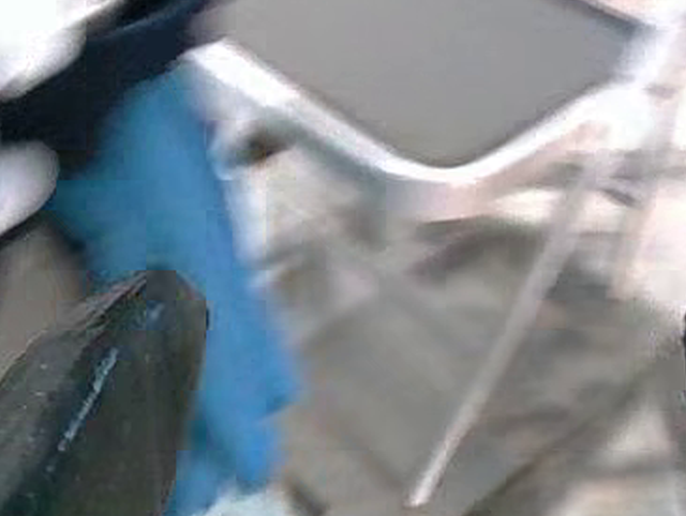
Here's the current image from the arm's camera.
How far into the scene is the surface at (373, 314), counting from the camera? roughly 965mm
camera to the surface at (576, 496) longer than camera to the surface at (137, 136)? yes
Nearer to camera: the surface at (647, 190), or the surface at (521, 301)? the surface at (521, 301)
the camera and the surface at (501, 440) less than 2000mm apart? yes
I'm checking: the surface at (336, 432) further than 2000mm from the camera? no
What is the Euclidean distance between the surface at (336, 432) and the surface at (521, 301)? roughly 288mm
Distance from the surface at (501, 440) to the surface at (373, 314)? roughly 227mm
